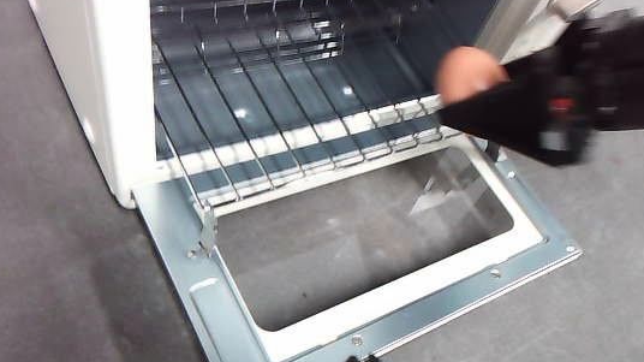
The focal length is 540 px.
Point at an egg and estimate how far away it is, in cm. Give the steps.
Position in the image: (469, 70)
Edges: (436, 84), (494, 57)
Apparent size = sqrt((494 - 436)**2 + (84 - 57)**2) = 64 px
Real size ~ 3.9 cm
Distance = focal length * real size / apparent size = 540 * 3.9 / 64 = 32.9 cm
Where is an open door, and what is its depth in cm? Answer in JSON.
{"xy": [228, 348], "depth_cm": 32.0}
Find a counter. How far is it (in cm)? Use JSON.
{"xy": [54, 312], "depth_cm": 33.5}
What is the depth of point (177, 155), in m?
0.34
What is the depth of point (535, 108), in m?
0.31
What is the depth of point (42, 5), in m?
0.35
